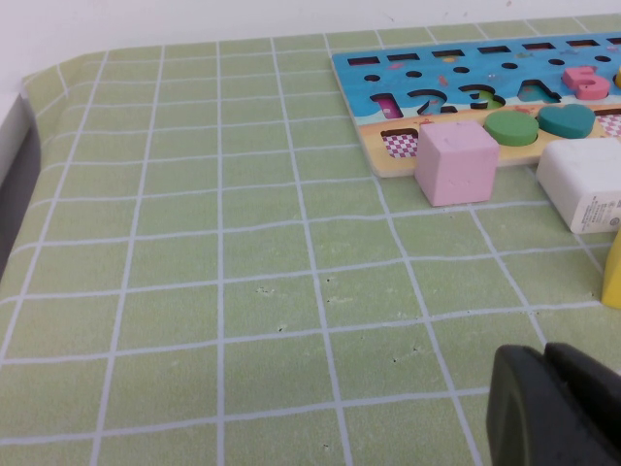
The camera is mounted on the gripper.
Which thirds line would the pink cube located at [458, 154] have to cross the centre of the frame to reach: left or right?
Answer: Left.
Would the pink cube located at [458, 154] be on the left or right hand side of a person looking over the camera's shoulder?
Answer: Right.
